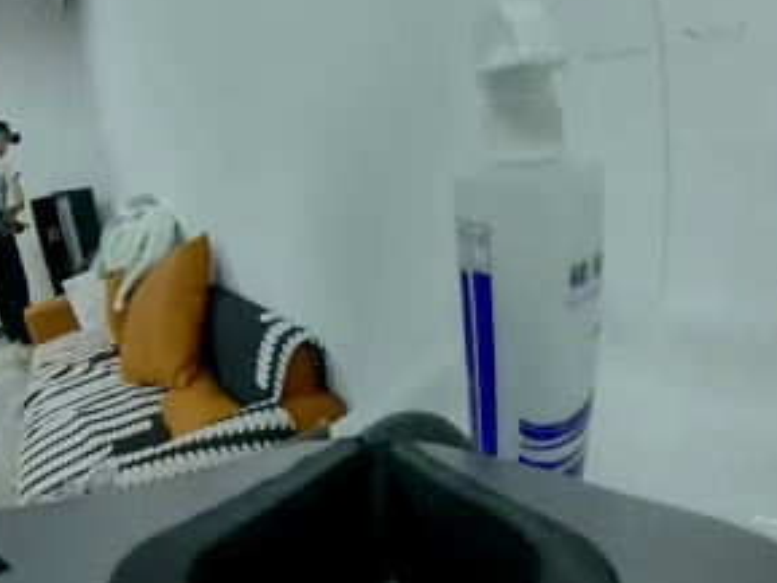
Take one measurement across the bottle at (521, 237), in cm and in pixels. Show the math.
Physical size ≈ 5.2 cm
Opposite edges: (455, 237), (603, 237)
Size in the image = 603 - 455 = 148 px
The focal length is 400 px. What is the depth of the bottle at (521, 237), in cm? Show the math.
Depth = focal length * physical size / size in the image = 400 * 5.2 / 148 = 14.1 cm
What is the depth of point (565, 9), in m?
0.263
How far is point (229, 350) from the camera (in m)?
0.849
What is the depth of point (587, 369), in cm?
14.6
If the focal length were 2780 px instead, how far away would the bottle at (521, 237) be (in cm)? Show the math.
Depth = focal length * physical size / size in the image = 2780 * 5.2 / 148 = 97.7 cm
